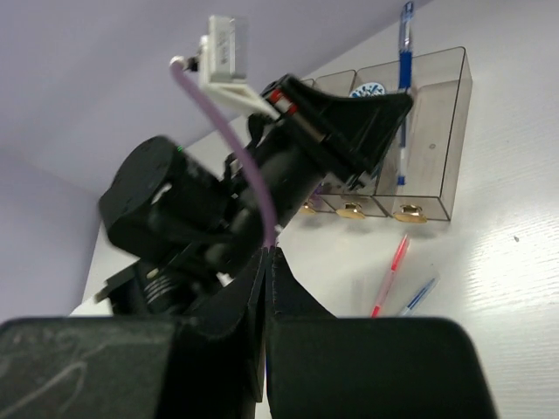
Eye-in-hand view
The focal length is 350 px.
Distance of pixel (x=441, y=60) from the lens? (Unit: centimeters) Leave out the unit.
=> 47.0
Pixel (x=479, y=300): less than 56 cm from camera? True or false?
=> true
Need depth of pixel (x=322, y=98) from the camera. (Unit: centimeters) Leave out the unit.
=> 24.6
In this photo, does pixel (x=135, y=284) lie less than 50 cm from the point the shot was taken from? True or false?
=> true
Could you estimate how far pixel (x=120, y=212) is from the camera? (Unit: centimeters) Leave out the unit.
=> 19.4
